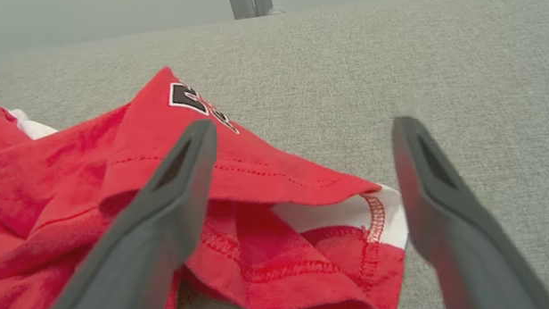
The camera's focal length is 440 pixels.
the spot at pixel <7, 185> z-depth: 20.6 cm
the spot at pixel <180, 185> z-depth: 8.9 cm
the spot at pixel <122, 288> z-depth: 7.1 cm
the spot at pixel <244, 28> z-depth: 42.0 cm
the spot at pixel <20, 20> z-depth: 80.0 cm
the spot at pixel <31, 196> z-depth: 20.3 cm
